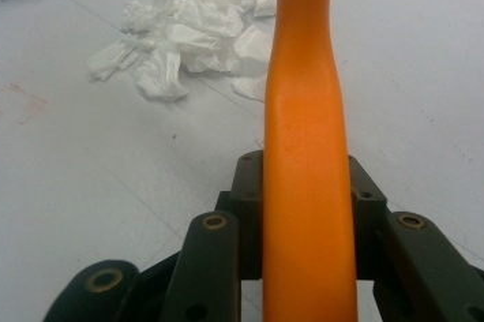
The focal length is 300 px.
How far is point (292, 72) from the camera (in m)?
0.086
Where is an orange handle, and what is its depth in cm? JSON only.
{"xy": [310, 287], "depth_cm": 6.8}
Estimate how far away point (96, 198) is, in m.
0.183
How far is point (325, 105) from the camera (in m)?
0.083
